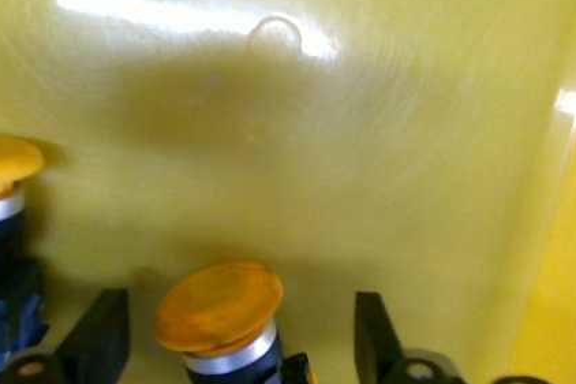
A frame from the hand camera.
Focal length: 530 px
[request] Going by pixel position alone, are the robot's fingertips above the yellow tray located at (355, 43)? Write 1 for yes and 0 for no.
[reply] 0
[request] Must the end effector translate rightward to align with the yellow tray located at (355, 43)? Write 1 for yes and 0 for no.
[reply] 1
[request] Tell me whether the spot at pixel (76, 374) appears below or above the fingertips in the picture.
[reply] below
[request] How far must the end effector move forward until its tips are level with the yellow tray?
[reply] 1.7 cm
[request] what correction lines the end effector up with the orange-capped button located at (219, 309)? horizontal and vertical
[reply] 0.7 cm to the left, then 0.7 cm up
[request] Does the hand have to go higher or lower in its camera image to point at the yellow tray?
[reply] up
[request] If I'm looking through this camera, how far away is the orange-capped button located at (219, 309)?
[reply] 15.4 cm
